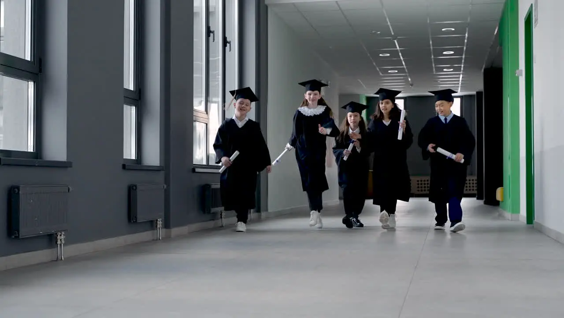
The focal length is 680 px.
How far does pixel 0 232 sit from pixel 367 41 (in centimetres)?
928

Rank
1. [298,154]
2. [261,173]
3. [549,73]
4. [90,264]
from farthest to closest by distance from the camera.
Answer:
[261,173] > [298,154] > [549,73] > [90,264]

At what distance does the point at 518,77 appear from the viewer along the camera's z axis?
8375 mm

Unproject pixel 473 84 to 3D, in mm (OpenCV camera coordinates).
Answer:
(5105, -1980, 18172)

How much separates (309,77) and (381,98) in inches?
238

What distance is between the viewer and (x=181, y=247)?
17.5 feet

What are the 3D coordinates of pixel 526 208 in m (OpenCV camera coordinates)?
(2.76, 0.56, 7.68)

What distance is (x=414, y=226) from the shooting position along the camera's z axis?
7594 millimetres

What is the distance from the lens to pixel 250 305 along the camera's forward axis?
110 inches

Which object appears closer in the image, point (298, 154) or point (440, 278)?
point (440, 278)

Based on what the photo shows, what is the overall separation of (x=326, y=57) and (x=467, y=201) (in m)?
5.33

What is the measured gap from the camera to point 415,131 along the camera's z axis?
2173 centimetres

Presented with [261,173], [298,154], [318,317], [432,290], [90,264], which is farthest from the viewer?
[261,173]

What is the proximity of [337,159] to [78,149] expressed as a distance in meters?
3.28

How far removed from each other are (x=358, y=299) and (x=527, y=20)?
5.48 m

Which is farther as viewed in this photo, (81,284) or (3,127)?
(3,127)

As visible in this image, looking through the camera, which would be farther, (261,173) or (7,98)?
(261,173)

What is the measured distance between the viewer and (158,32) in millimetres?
6258

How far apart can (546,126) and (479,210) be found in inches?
223

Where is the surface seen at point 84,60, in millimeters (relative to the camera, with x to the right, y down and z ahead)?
(-1420, -706, 4906)

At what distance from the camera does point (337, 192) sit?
16.4 meters

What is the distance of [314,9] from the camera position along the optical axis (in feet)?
32.9

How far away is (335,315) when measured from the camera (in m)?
2.59
